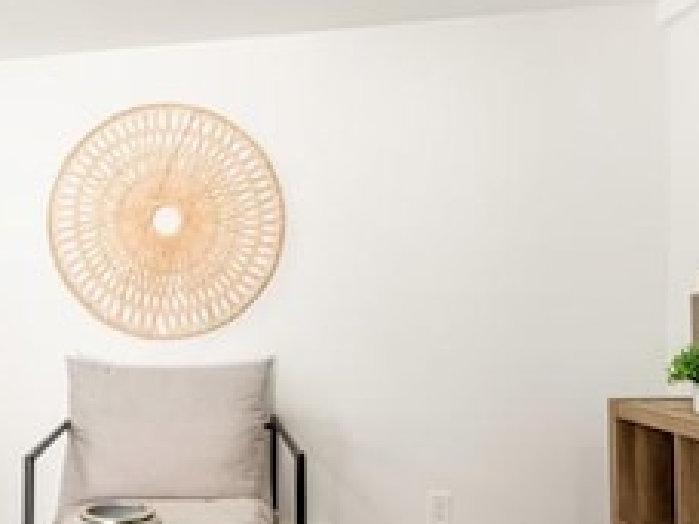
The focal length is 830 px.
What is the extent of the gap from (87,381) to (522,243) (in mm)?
1707

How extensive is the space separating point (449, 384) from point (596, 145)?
41.5 inches

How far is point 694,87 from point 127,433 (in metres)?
2.33

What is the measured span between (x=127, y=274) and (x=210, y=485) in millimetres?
896

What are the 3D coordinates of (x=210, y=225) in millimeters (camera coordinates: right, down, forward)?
(-554, -138, 3157)

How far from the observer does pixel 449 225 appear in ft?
10.8

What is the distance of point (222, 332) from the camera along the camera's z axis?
316cm

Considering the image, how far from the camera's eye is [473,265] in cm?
329

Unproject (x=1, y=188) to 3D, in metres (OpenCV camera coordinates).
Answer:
(-1.39, -0.29, 3.12)

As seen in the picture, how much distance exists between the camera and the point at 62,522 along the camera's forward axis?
2502mm

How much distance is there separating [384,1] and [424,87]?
0.42m

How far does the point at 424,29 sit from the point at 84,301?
1.68m

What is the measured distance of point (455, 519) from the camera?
3.24 meters

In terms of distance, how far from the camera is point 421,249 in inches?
129

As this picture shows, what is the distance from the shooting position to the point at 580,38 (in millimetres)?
3367

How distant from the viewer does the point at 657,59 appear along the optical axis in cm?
340

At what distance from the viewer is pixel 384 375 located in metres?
3.23

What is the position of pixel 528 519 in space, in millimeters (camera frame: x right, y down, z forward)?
(643, 977, 3266)
